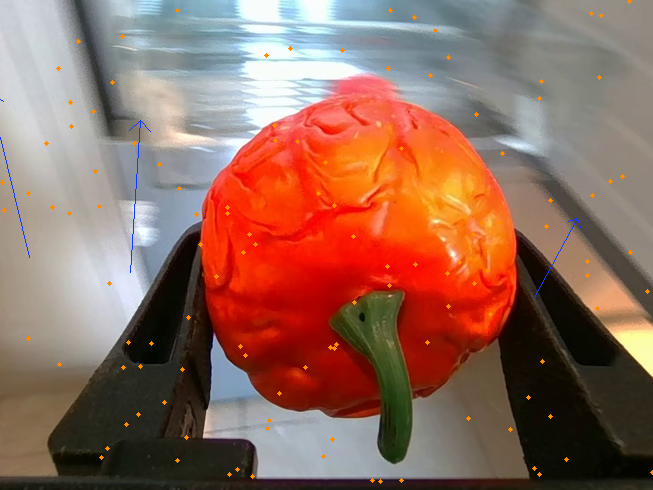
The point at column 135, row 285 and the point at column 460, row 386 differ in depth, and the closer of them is the point at column 135, row 285.
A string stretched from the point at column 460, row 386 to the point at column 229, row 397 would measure 63 cm.
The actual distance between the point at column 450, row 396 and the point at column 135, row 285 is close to 87 cm.
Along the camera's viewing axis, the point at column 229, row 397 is 115 cm out.
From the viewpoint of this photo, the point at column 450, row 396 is 122 cm away.
